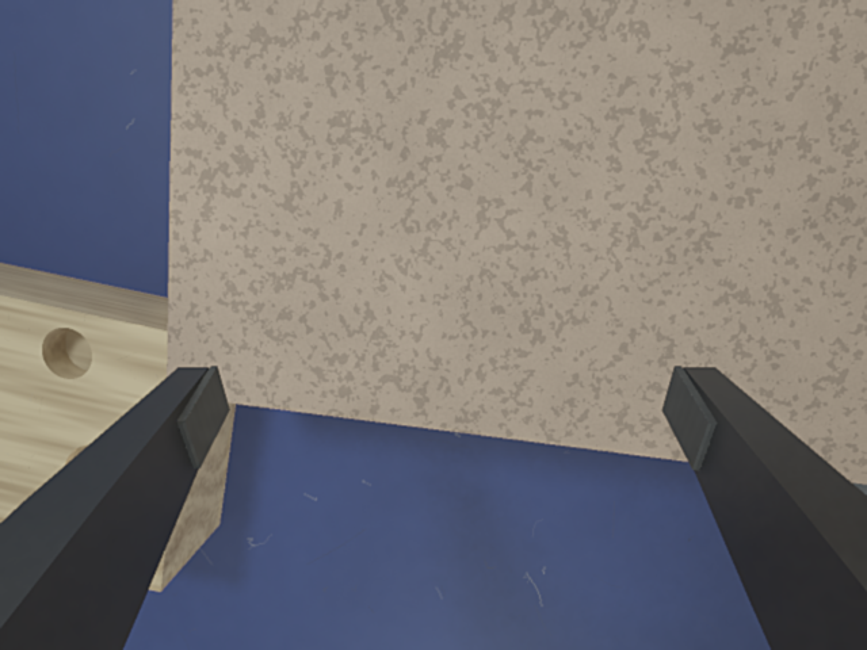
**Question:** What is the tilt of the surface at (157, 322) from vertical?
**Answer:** 2 degrees

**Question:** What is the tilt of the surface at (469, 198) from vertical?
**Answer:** 90 degrees

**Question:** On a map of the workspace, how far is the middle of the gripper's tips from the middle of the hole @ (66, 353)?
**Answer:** 0.153 m

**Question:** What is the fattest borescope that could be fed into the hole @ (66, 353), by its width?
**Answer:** 0.021 m

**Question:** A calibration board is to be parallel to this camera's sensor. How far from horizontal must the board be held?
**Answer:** 11 degrees

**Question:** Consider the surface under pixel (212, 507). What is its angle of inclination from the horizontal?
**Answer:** 90 degrees

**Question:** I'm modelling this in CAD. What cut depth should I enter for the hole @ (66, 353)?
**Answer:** 0.012 m

